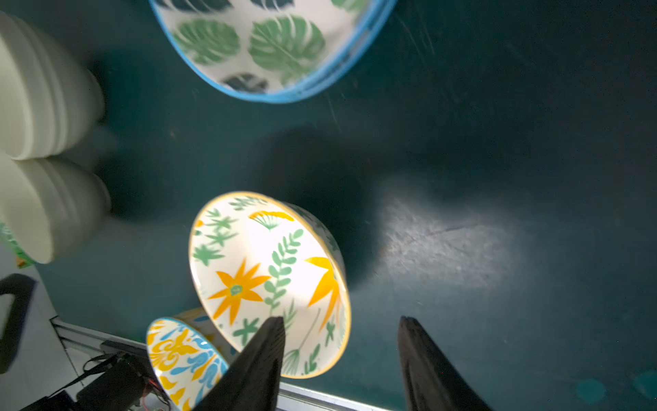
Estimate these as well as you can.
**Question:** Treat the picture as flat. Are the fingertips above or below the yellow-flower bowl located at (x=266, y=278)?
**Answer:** The fingertips appear below the yellow-flower bowl located at (x=266, y=278) in the picture.

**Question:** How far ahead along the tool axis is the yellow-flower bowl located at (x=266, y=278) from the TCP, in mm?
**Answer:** Close to 80 mm.

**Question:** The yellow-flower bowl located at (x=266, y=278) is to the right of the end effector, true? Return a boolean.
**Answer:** False

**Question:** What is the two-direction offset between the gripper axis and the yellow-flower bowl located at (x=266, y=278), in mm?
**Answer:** It's 54 mm left and 48 mm down in the gripper's frame.

